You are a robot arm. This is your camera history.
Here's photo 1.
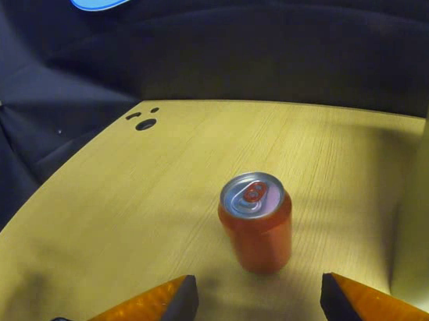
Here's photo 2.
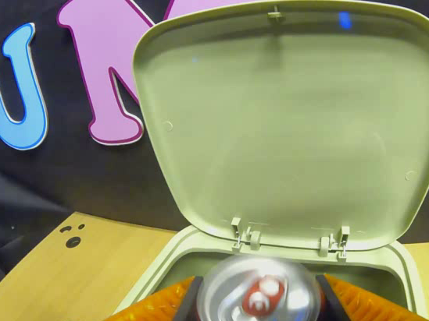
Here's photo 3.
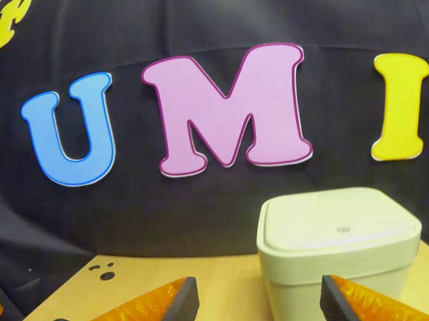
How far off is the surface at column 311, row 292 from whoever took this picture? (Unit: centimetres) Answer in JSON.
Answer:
{"result_cm": 22.4}
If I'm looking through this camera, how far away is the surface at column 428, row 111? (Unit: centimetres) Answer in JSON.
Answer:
{"result_cm": 43.6}
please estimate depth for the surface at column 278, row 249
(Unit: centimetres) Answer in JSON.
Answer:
{"result_cm": 23.9}
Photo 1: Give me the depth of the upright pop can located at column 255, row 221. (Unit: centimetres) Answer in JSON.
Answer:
{"result_cm": 17.7}
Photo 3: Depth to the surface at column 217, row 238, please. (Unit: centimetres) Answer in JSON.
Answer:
{"result_cm": 66.1}
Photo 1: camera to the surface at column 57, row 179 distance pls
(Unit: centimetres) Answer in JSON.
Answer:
{"result_cm": 53.4}
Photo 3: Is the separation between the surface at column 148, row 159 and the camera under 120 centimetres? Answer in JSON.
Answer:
{"result": true}
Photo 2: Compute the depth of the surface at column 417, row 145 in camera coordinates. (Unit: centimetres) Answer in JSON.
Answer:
{"result_cm": 11.0}
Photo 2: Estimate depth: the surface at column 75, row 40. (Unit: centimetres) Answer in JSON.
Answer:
{"result_cm": 29.1}
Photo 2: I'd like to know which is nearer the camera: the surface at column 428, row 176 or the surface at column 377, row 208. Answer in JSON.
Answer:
{"result": "surface at column 428, row 176"}
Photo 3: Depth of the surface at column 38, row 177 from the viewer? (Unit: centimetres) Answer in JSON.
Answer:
{"result_cm": 62.8}
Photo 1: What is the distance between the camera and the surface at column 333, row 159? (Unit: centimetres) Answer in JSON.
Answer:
{"result_cm": 35.2}
